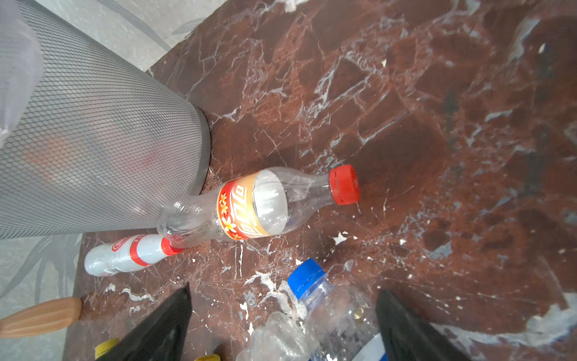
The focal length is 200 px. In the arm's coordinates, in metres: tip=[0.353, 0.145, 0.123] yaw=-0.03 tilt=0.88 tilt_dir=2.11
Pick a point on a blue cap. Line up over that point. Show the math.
Blue cap: pixel (309, 272)
Where the gripper would land: (345, 266)
Offset right in the picture ≈ -0.017 m
Offset up in the picture ≈ -0.001 m
Picture right, in the arm's axes = (cos(yaw), sin(yaw)) = (cos(-0.03), sin(-0.03)) = (1.000, -0.030)
Picture up, in the arm's axes = (-sin(yaw), cos(yaw)) = (0.030, 1.000)
Move = offset right × picture right + offset up × picture up = -0.017 × (1.000, -0.030) + (-0.001) × (0.030, 1.000) = (-0.017, 0.000) m
Goal = tip + move = (0.353, 0.145) + (-0.017, 0.000) = (0.336, 0.145) m
Distance to move = √((-0.017)² + 0.000²) = 0.017 m
Lined up before moving (within 0.02 m)? 0.017 < 0.02, so yes
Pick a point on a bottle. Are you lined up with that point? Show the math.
Bottle: pixel (265, 203)
Where the gripper would land: (345, 266)
Offset right in the picture ≈ -0.049 m
Offset up in the picture ≈ 0.051 m
Picture right, in the arm's axes = (cos(yaw), sin(yaw)) = (cos(-0.03), sin(-0.03)) = (1.000, -0.030)
Picture up, in the arm's axes = (-sin(yaw), cos(yaw)) = (0.030, 1.000)
Move = offset right × picture right + offset up × picture up = -0.049 × (1.000, -0.030) + 0.051 × (0.030, 1.000) = (-0.047, 0.052) m
Goal = tip + move = (0.353, 0.145) + (-0.047, 0.052) = (0.306, 0.197) m
Distance to move = √((-0.047)² + 0.052²) = 0.070 m
Lined up (within 0.02 m)? 0.070 ≥ 0.02, so no
